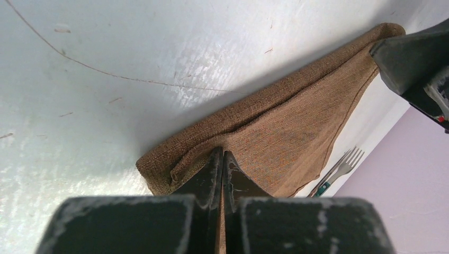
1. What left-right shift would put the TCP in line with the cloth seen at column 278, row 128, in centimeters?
right 4 centimeters
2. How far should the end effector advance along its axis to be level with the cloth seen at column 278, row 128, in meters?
0.03 meters
